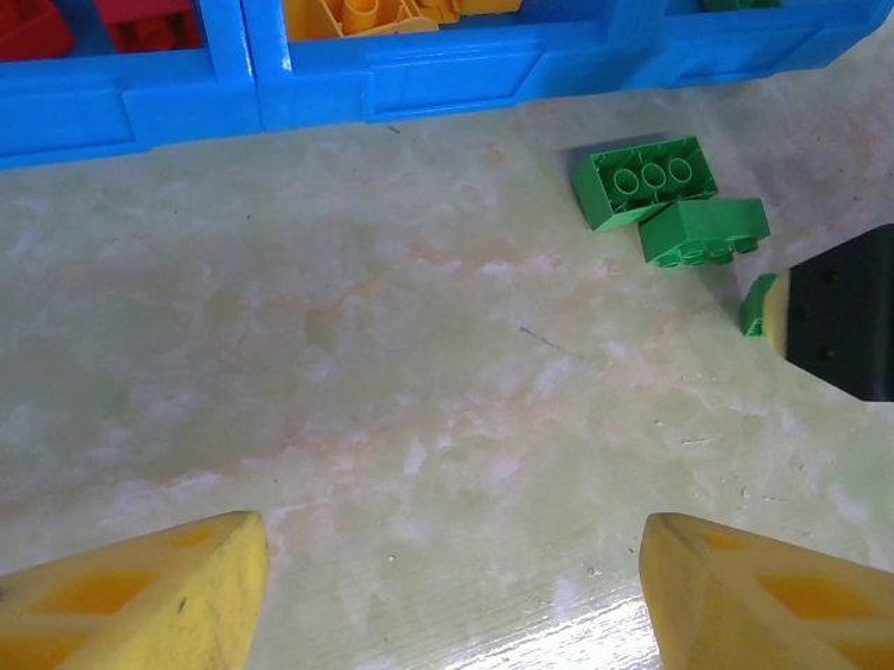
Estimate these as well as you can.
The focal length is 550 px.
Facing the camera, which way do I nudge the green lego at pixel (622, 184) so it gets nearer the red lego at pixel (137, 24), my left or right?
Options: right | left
right
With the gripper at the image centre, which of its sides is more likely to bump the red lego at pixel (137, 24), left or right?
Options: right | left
left
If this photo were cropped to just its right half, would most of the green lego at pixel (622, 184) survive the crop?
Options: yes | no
yes
